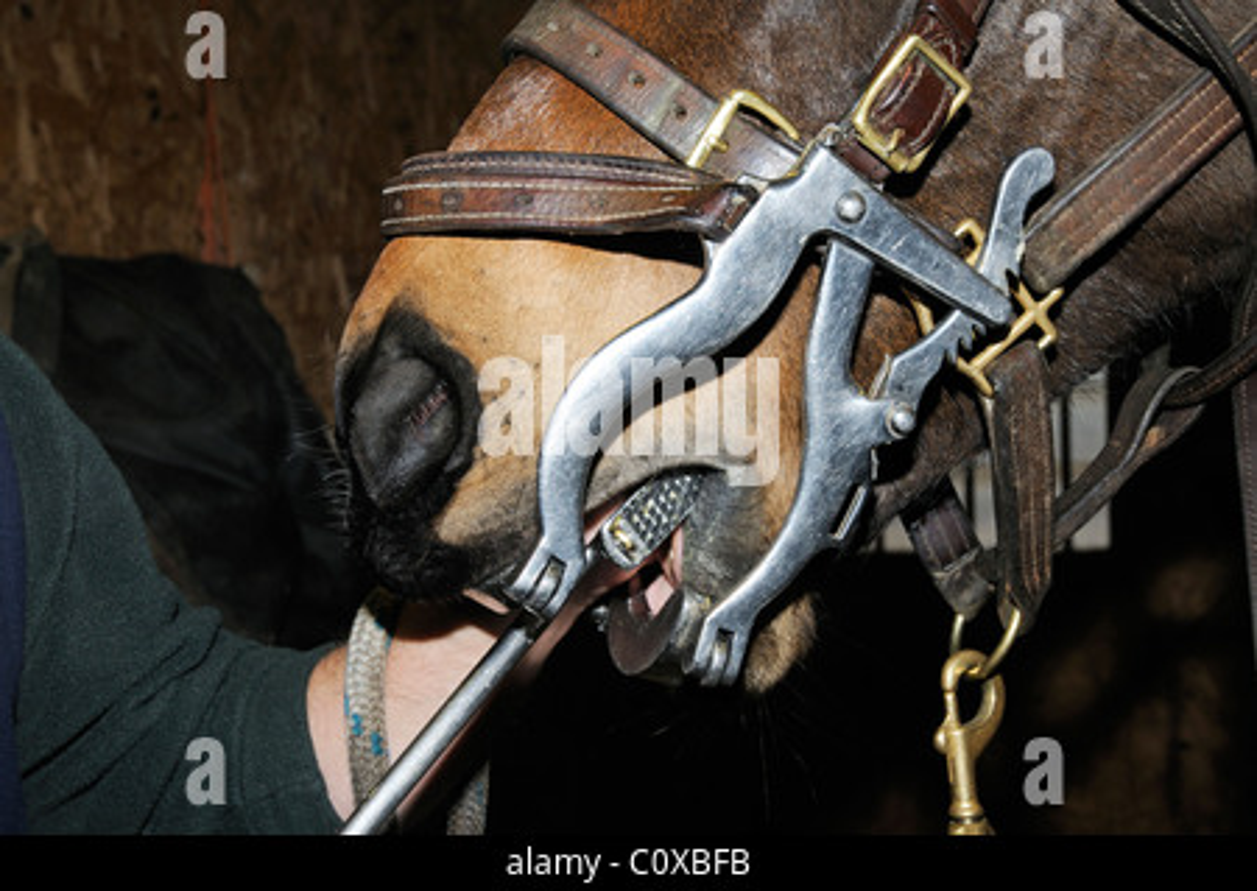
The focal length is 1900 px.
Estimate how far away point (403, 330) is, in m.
0.839
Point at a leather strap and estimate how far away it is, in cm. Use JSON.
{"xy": [557, 196], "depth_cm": 81.1}
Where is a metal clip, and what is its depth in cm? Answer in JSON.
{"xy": [967, 741], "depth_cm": 89.6}
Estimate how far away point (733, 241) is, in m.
0.799
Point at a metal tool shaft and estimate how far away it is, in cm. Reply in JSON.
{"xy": [445, 727], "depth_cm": 82.7}
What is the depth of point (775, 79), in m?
0.840
